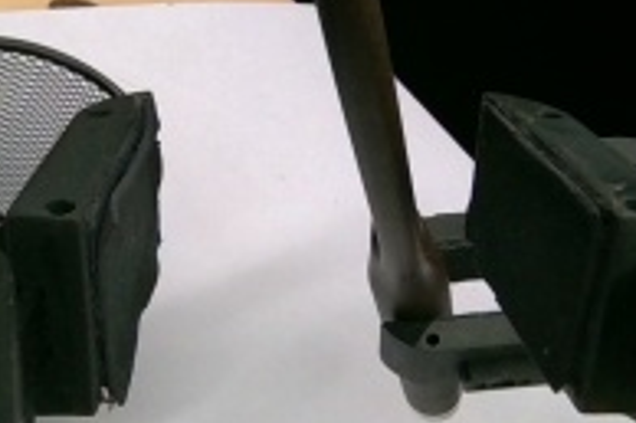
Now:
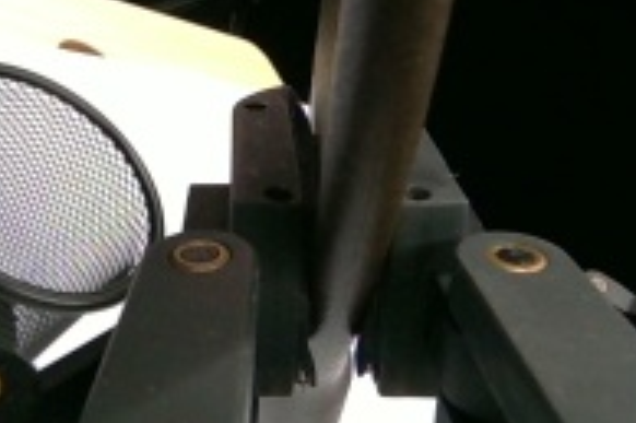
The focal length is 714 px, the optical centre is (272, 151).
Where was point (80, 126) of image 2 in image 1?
[65, 78]
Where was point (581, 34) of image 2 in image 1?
out of view
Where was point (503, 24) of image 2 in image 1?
out of view
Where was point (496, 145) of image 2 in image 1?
out of view
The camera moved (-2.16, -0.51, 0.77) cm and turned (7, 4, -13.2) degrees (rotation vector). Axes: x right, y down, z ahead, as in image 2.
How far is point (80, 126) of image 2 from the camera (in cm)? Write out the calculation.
Match in image 1: (65, 78)
Lens distortion: small
Corrected for the turn = (65, 78) rotated by (-7, -4, 13.2) degrees = (25, 112)
Disparity in x = 25 - 80 = -55 px
Pixels from centre = 25 - 272 = -247 px
Depth = (focal length · move right - pixels from centre · move ahead) / disparity = (714 · (-2.16) - (-247) · 0.77) / (-55) = (-1542.24 - (-190.19)) / (-55) = -1352.05 / (-55) = 24.6 cm
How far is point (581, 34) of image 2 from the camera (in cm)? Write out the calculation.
Match in image 1: out of view, so can't triangulate
Estimated depth ≈ 113.4 cm
